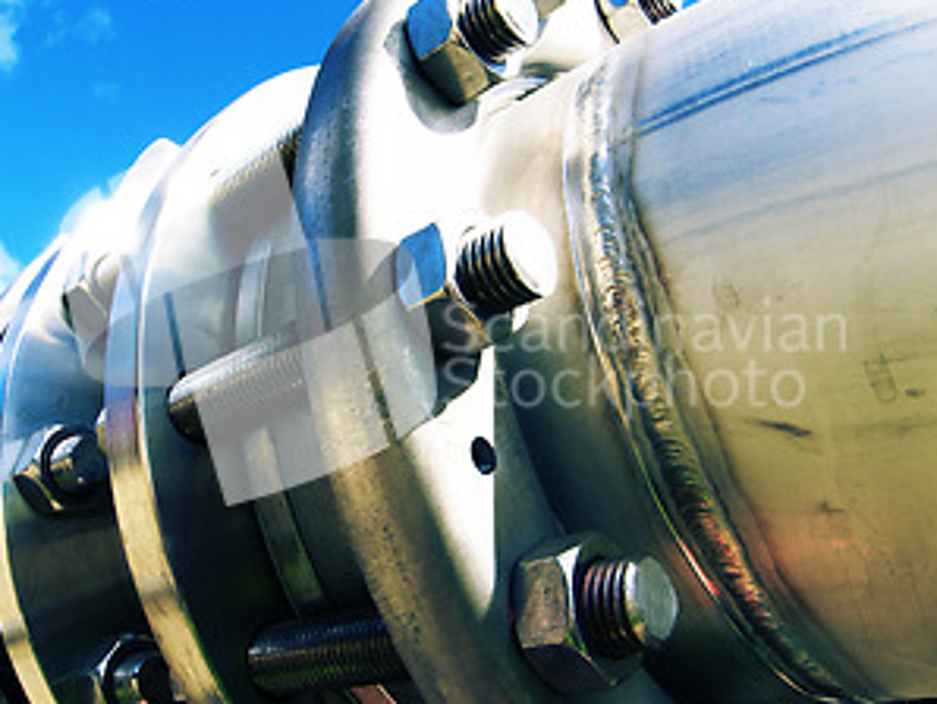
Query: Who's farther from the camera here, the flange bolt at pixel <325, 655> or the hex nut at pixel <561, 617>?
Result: the flange bolt
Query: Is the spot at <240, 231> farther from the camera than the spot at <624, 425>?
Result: yep
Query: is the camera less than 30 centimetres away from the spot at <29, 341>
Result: nope
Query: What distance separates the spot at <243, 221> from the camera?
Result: 61.4 centimetres
